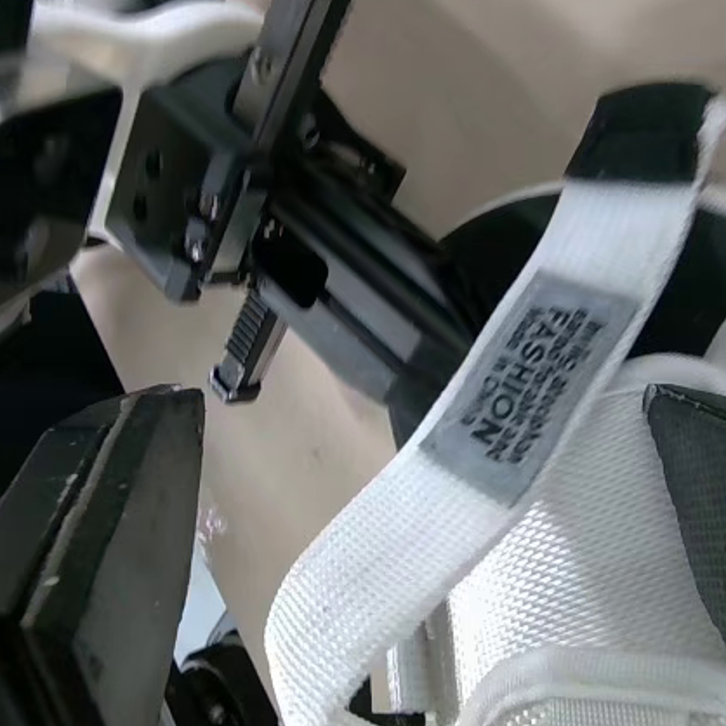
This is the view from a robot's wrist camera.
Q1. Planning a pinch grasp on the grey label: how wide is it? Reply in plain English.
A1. I'd say 15 millimetres.

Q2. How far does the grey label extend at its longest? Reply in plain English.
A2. 35 millimetres end to end.

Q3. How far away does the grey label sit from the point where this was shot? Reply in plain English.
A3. It's about 97 millimetres away.

